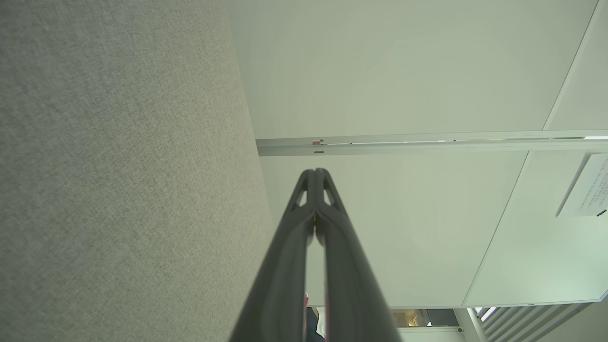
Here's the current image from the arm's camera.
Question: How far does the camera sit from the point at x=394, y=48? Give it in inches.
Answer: 25.1in

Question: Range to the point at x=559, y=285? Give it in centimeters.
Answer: 103.4cm

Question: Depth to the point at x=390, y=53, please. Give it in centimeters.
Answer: 64.5cm

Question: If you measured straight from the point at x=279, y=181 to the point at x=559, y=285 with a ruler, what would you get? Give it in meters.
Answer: 1.429m

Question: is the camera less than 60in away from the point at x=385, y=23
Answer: Yes

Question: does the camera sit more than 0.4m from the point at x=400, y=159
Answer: Yes

